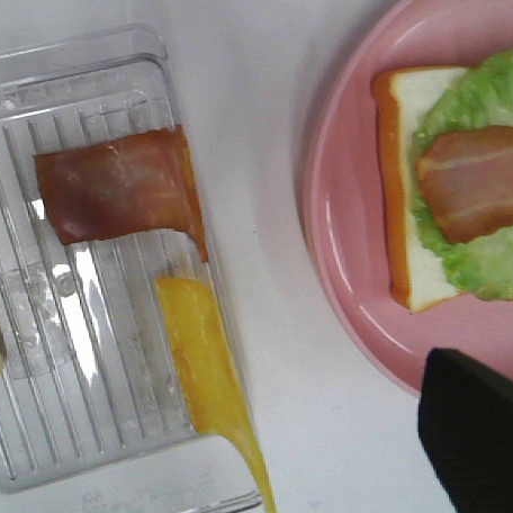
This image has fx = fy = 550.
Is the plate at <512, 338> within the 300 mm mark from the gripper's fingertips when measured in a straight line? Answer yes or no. Yes
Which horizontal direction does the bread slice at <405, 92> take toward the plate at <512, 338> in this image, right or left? Right
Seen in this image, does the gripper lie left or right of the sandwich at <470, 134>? Left
